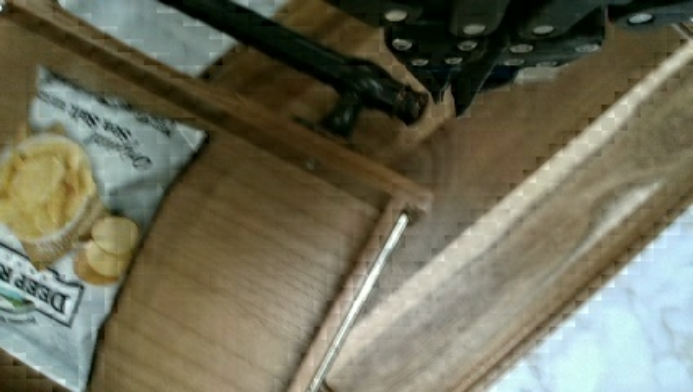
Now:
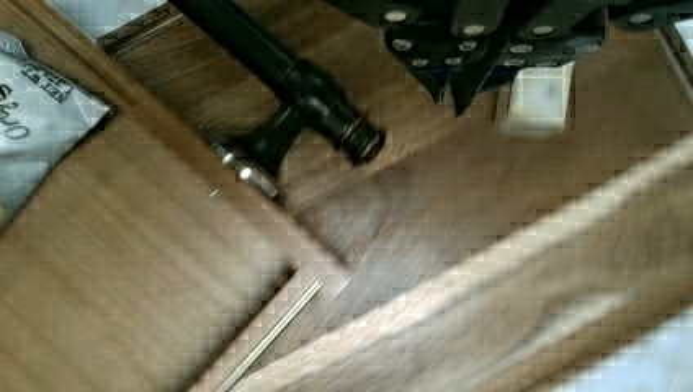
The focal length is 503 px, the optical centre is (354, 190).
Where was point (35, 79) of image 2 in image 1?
[145, 119]
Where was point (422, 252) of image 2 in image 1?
[477, 191]
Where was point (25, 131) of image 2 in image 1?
[146, 160]
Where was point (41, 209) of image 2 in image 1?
[165, 227]
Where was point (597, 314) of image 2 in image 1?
[638, 207]
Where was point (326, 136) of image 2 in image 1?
[381, 109]
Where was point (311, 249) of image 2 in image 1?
[395, 181]
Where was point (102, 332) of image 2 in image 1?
[235, 313]
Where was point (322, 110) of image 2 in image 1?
[374, 85]
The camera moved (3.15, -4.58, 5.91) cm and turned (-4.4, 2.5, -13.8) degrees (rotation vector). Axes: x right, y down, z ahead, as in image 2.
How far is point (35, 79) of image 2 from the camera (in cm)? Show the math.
Match in image 1: (145, 119)
Lens distortion: small
Without the rotation = (145, 119) rotated by (4.4, -2.5, 13.8) degrees = (144, 25)
Parallax in x = 144 - 35 = 109 px
Pixels from centre = 144 - 354 = -210 px
Depth = (focal length * move right - pixels from centre * move ahead) / parallax = (503 * 3.15 - (-210) * 5.91) / 109 = (1584.45 - (-1241.1)) / 109 = 2825.55 / 109 = 25.9 cm
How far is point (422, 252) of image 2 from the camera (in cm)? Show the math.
Match in image 1: (477, 191)
Lens distortion: small
Without the rotation = (477, 191) rotated by (4.4, -2.5, 13.8) degrees = (455, 179)
Parallax in y = 179 - 252 = -73 px
Pixels from centre = 179 - 190 = -11 px
Depth = (focal length * move down - pixels from centre * move ahead) / parallax = (503 * (-4.58) - (-11) * 5.91) / (-73) = (-2303.74 - (-65.01)) / (-73) = -2238.73 / (-73) = 30.7 cm
